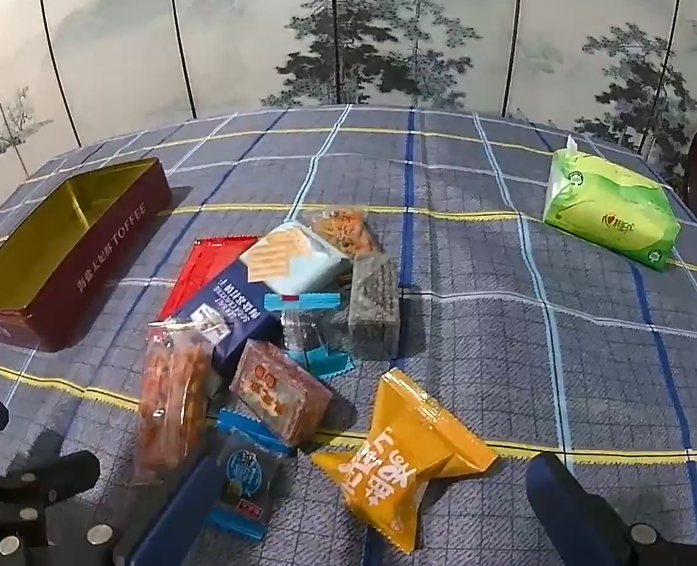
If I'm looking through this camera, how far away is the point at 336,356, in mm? 212 mm
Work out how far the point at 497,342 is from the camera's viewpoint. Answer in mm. 221 mm
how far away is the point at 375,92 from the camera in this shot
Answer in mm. 989 mm
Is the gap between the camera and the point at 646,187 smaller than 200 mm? no
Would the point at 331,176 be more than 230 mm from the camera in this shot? yes
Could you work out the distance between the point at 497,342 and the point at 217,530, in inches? 7.7 in
